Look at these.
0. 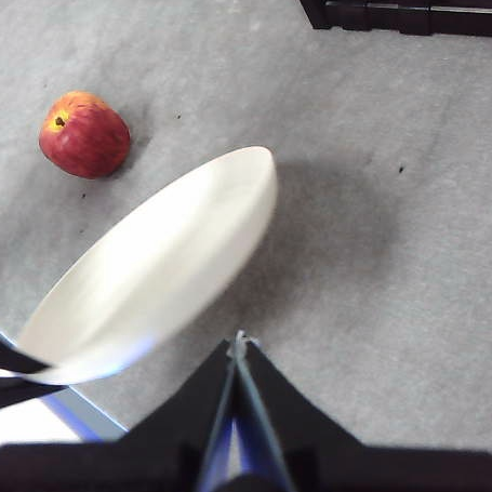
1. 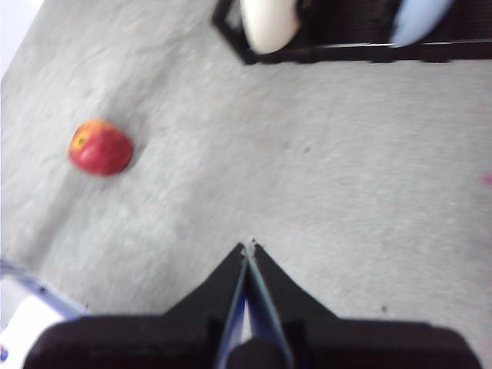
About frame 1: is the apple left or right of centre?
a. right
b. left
b

